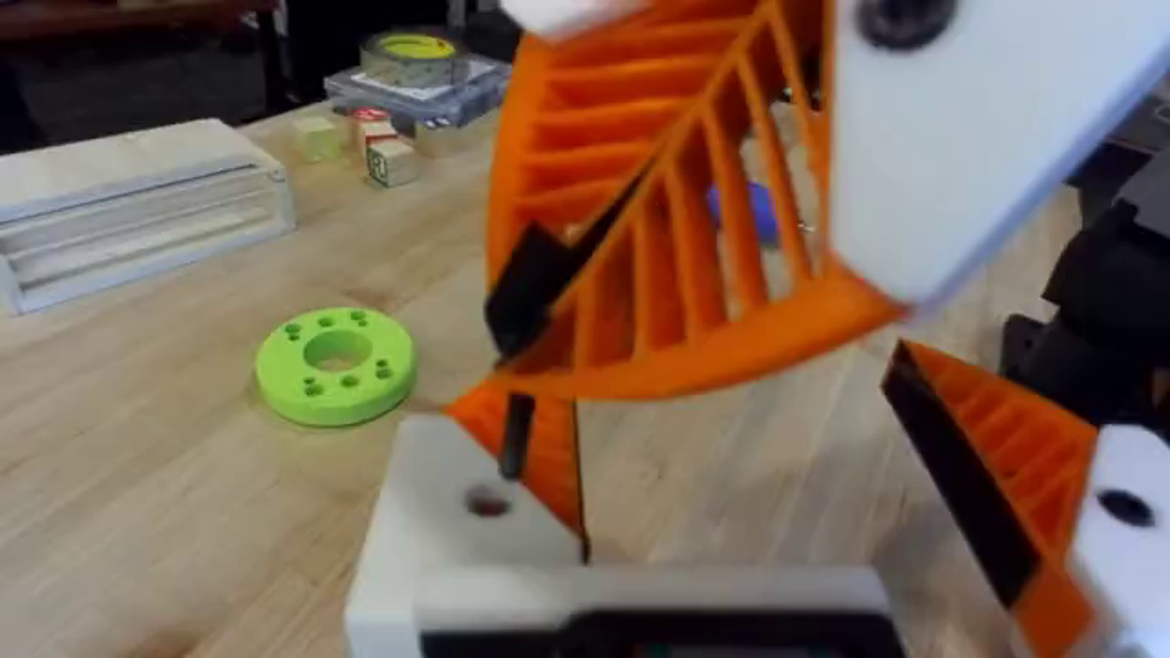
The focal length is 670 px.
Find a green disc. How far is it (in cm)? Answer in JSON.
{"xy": [335, 357], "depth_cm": 40.5}
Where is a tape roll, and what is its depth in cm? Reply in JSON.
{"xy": [412, 61], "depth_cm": 68.1}
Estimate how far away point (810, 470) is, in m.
0.386
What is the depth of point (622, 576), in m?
0.086
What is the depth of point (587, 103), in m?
0.142
